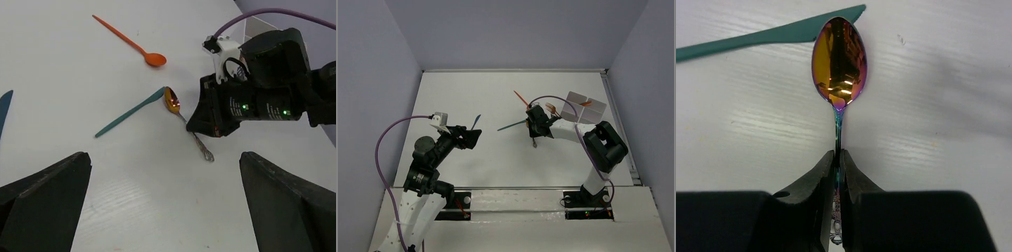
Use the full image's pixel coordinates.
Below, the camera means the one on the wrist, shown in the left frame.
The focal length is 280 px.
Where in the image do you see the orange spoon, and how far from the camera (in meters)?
(128, 41), 0.565 meters

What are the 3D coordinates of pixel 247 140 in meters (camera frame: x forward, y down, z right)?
(0.586, 0.030, 0.170)

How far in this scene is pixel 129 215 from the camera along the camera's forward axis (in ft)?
1.277

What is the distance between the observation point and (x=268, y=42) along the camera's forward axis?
323mm

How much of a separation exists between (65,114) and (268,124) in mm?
461

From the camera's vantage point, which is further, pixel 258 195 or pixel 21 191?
pixel 258 195

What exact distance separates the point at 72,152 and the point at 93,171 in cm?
4.1

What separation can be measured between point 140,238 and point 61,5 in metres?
0.453

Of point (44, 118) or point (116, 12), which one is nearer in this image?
point (44, 118)

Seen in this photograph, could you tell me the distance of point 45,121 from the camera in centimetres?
40.2

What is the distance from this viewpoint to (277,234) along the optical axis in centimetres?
9.6

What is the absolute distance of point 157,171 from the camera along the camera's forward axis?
0.447 meters

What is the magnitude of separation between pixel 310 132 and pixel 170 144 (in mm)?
448

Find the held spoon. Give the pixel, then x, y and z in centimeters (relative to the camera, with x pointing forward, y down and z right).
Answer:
(173, 100), at (52.5, -4.8, 1.0)

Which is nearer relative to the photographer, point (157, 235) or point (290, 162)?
point (157, 235)

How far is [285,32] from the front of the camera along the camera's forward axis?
323 mm

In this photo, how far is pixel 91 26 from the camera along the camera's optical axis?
542mm

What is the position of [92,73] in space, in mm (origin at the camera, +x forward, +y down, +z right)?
(486, -93, -132)

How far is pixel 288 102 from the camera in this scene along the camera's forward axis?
349 mm
